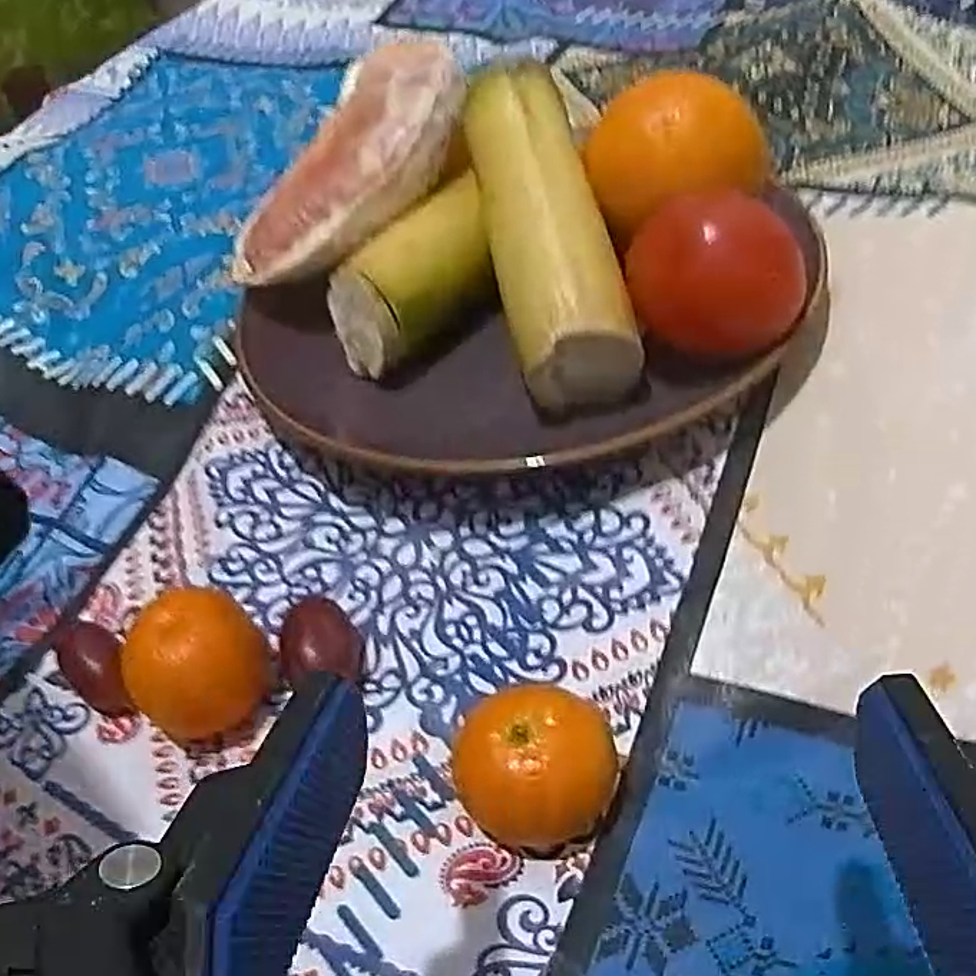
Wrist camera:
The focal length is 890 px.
The mandarin is the target; the vertical direction the dark round plate at (x=475, y=429) needs to travel in the image is down.
Camera depth of the dark round plate at (x=475, y=429) relative to the mandarin: farther.
